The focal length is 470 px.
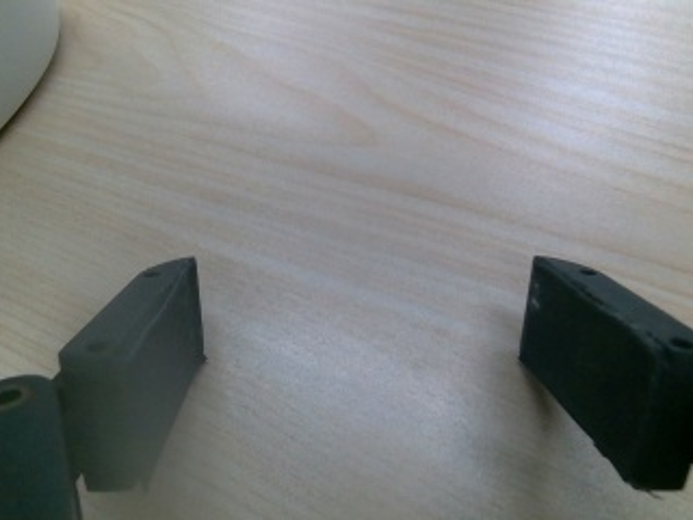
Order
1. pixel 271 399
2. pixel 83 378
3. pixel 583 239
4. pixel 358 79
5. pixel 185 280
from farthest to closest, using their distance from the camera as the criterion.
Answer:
pixel 358 79 → pixel 583 239 → pixel 271 399 → pixel 185 280 → pixel 83 378

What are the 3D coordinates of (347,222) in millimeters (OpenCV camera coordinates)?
(0, -10, 129)

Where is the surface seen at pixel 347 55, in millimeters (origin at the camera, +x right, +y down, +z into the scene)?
(0, -70, 161)

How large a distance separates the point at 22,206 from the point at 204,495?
94 millimetres

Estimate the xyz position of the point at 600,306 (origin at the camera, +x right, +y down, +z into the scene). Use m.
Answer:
(0.040, 0.007, 0.076)

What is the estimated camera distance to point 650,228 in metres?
0.13

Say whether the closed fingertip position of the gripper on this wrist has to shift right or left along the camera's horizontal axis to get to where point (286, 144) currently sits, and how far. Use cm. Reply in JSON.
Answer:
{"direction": "left", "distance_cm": 2.1}

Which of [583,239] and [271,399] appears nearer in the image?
[271,399]

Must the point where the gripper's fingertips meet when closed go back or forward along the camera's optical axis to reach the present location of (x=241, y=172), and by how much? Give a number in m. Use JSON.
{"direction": "forward", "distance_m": 0.022}

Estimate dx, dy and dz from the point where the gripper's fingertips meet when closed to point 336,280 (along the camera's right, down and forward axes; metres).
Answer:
(-0.005, -0.001, 0.007)

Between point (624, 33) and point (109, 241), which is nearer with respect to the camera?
point (109, 241)

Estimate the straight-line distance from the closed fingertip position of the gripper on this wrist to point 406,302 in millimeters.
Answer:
14

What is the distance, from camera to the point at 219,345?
111mm

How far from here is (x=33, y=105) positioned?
0.14 m

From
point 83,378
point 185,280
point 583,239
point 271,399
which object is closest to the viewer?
point 83,378

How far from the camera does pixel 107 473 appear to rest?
62 mm

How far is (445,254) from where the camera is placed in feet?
0.41

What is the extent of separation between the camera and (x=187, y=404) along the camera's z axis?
10.4cm

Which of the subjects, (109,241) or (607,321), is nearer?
(607,321)

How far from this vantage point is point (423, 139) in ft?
0.47

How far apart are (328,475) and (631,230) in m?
0.10

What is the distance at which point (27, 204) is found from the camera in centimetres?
12.7

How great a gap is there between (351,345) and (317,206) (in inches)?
1.60

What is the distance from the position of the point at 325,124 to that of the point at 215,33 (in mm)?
59

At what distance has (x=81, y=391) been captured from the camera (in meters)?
0.06

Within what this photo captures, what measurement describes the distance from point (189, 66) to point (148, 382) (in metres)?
0.12

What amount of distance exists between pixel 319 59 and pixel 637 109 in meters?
0.10
